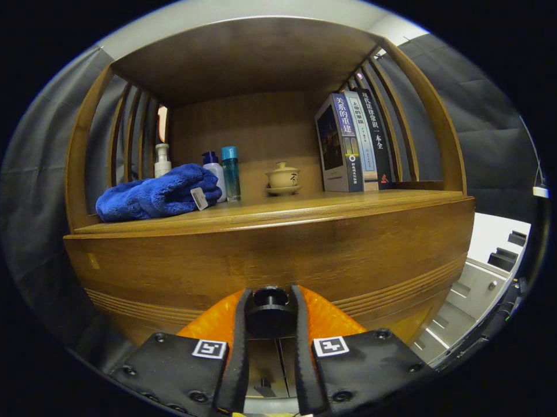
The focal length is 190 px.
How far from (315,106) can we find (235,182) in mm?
367

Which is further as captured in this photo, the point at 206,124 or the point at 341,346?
the point at 206,124

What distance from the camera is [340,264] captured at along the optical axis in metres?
0.166

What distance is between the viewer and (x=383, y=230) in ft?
0.554

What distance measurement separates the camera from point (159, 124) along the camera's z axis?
1.341 feet

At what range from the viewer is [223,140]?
1.625ft

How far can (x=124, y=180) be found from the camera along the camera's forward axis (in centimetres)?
27.9

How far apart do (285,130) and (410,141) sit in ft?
1.132

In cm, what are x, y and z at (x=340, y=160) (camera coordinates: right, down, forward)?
(12.8, -11.3, 36.4)

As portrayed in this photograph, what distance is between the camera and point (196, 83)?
36.2 cm

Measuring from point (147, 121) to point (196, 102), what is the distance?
19.5 cm

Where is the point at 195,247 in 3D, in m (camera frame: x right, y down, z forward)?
(-0.075, 0.040, 0.158)

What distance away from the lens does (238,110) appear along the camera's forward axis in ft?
1.598

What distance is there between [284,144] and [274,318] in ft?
1.630

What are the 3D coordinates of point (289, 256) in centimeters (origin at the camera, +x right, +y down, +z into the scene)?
(1.0, 4.8, 16.3)

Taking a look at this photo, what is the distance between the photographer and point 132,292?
0.149 metres

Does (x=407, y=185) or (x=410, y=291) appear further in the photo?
(x=407, y=185)

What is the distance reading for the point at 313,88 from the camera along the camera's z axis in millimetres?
473

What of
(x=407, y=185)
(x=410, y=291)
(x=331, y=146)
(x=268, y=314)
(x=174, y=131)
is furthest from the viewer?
(x=174, y=131)

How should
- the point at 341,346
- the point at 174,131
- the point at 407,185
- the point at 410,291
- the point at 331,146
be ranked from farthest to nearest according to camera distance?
1. the point at 174,131
2. the point at 331,146
3. the point at 407,185
4. the point at 410,291
5. the point at 341,346

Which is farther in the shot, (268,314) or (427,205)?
(427,205)

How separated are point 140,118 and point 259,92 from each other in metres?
0.358

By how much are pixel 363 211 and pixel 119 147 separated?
0.429 meters
